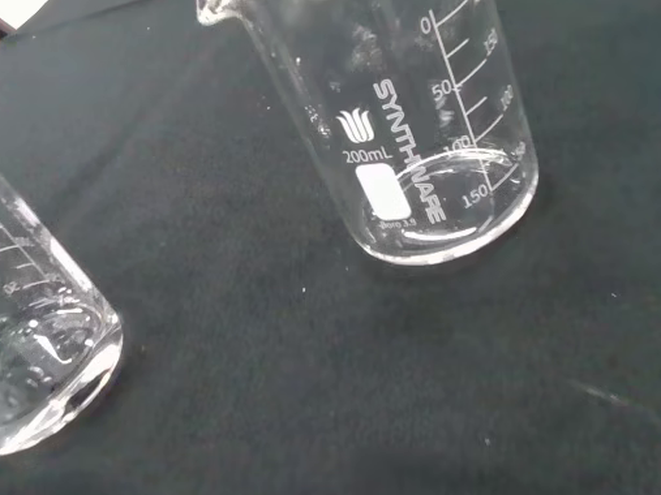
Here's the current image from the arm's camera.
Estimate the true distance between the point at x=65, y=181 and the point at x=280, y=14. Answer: 233 mm
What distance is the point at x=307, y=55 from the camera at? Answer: 199 mm
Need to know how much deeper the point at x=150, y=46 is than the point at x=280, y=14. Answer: 306 mm
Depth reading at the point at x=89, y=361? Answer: 260 mm
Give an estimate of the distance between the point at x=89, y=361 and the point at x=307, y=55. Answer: 127 mm
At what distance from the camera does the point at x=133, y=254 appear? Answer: 316 mm
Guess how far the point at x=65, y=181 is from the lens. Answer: 393 mm
